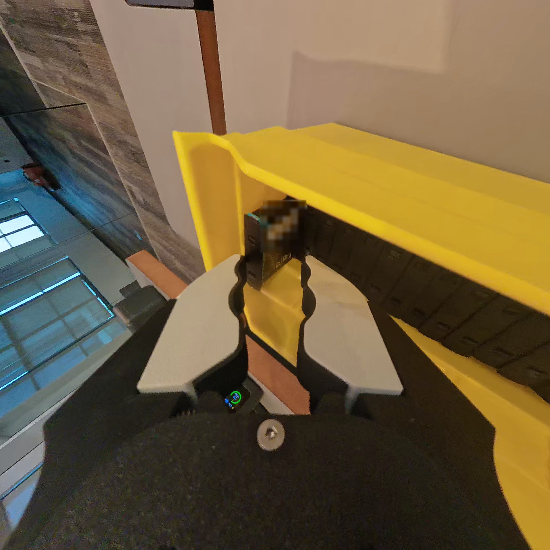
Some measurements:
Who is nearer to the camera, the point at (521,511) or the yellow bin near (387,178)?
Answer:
The nearer one is the yellow bin near (387,178).
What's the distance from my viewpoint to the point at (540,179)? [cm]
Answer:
I'd estimate 10.3 centimetres.
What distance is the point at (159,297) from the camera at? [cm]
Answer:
34.7 centimetres, roughly.
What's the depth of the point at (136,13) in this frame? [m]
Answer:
The point at (136,13) sits about 0.196 metres away.
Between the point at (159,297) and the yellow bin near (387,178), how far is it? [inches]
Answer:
Best guess: 13.7 inches.
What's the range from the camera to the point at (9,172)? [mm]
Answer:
About 4528 millimetres.
